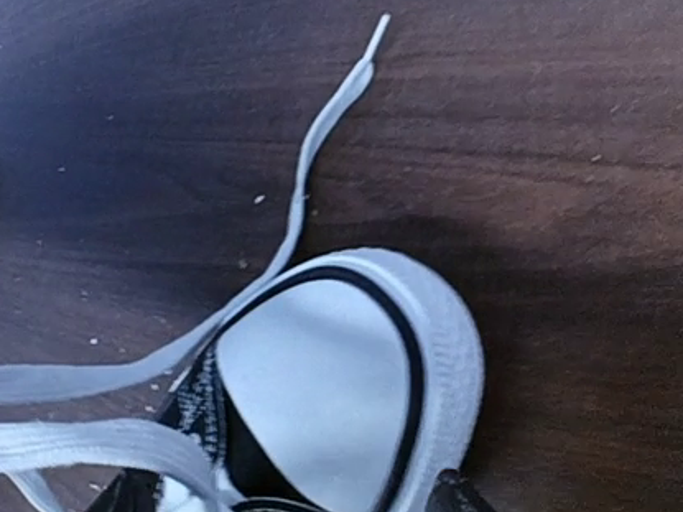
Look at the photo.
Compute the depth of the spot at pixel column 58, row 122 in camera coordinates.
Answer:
32 cm
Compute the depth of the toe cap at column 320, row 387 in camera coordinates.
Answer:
13 cm
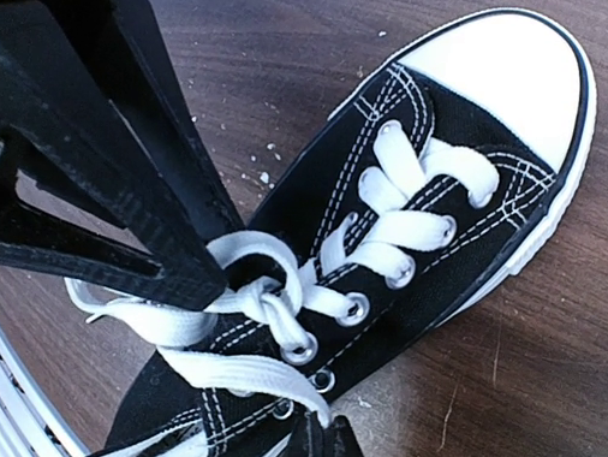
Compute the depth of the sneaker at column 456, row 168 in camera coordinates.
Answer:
10 cm
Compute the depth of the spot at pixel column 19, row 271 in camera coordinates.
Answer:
25 cm
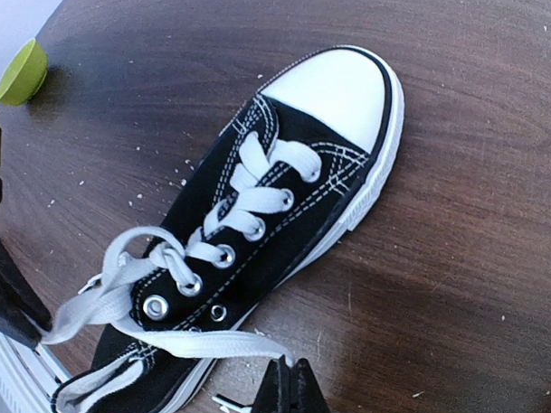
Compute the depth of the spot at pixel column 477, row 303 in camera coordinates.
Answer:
12 cm
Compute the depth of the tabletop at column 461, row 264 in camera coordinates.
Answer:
13 cm
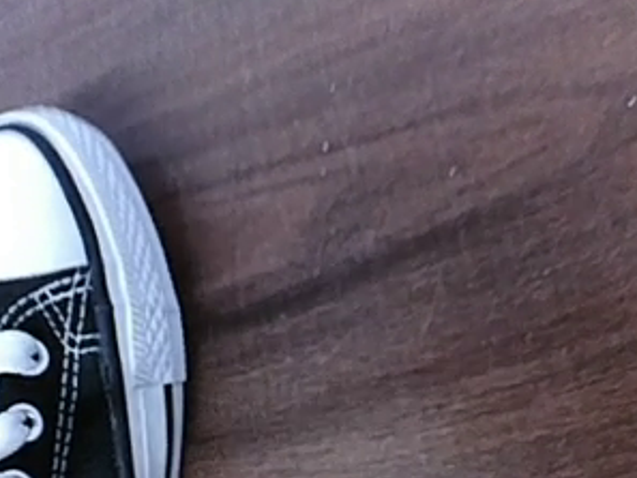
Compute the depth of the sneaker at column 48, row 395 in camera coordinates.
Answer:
17 cm
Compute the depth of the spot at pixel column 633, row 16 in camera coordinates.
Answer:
16 cm
